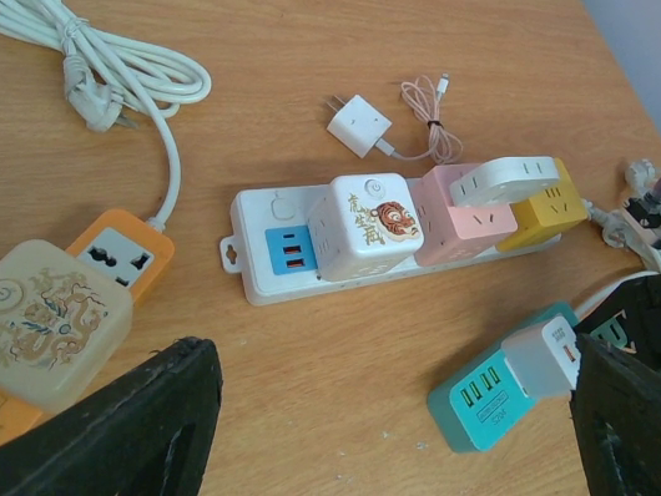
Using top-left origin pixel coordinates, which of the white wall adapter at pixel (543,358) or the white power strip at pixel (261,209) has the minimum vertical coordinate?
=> The white power strip.
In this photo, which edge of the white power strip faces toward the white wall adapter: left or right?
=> Right.
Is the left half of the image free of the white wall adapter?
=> Yes.
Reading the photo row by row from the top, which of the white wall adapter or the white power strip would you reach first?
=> The white power strip.
